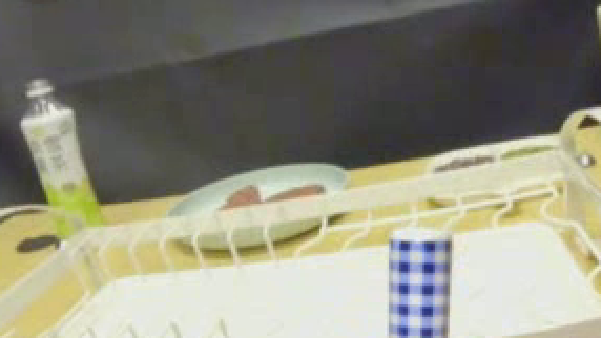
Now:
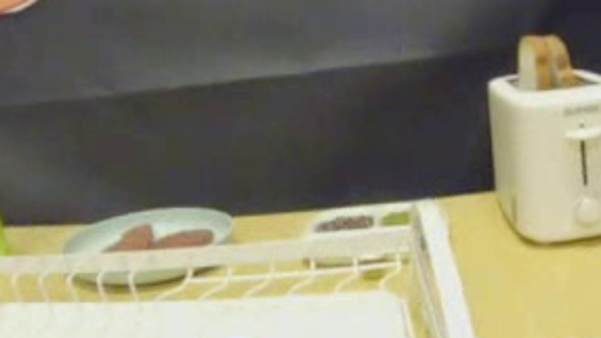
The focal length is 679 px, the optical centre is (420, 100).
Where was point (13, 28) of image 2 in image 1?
[86, 0]
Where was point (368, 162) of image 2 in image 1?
[474, 106]
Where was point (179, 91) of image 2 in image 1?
[273, 47]
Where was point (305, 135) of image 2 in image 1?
[410, 82]
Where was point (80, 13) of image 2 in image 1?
out of view
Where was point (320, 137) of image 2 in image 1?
[426, 83]
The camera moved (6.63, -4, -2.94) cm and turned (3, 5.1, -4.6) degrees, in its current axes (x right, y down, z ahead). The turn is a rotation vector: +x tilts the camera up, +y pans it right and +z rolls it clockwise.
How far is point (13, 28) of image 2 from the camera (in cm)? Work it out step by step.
Same point in image 1: (86, 0)
Lens distortion: too large to triangulate
Depth ≈ 86.8 cm
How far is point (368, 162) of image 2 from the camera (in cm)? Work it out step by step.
Same point in image 1: (474, 106)
Lens distortion: too large to triangulate
Depth ≈ 94.6 cm
